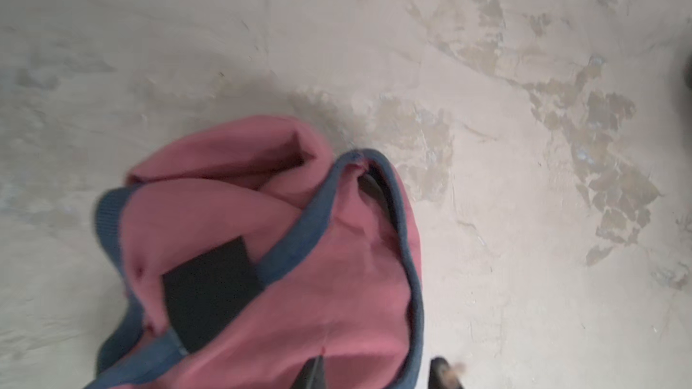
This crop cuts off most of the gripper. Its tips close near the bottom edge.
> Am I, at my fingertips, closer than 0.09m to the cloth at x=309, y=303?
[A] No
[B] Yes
B
